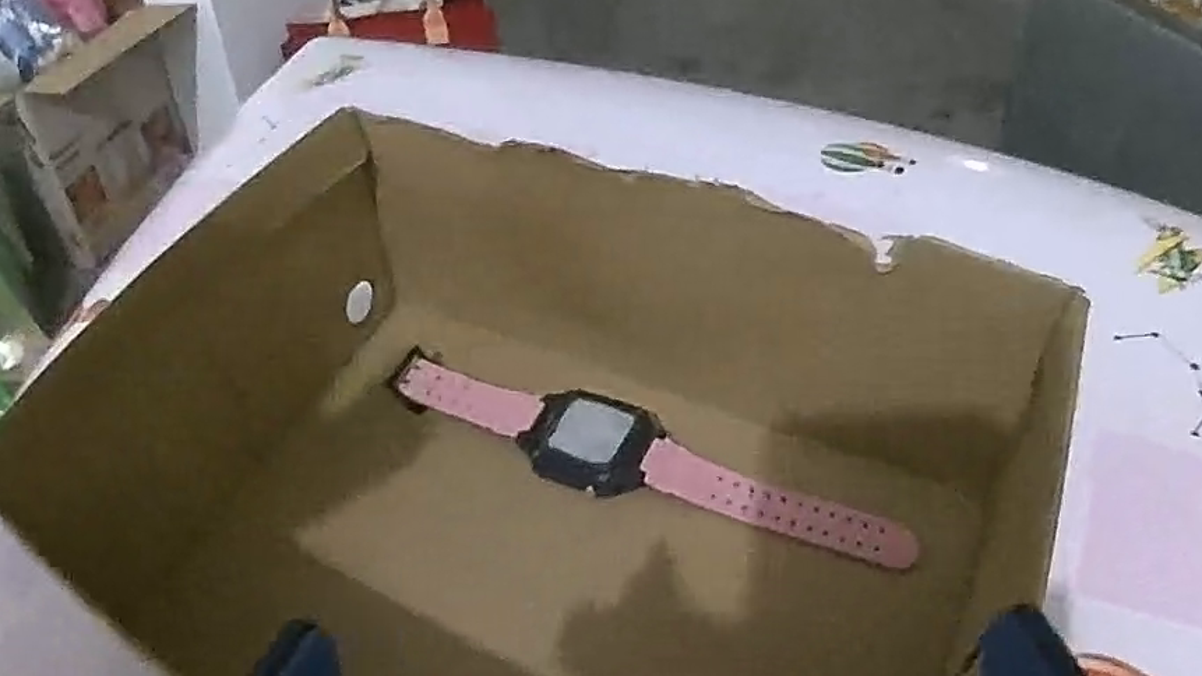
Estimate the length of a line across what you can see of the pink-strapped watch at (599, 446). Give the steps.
Actual size ~ 23.3 cm
Edges: (391, 381), (917, 545)
Apparent size = sqrt((917 - 391)**2 + (545 - 381)**2) = 551 px
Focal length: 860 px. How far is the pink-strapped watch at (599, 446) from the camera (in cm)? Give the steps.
Distance = focal length * actual size / apparent size = 860 * 23.3 / 551 = 36.4 cm
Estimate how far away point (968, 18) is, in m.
1.82
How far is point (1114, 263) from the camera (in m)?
0.44
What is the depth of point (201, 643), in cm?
29.7
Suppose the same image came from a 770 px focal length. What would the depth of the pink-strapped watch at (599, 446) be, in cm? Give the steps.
Distance = focal length * actual size / apparent size = 770 * 23.3 / 551 = 32.6 cm
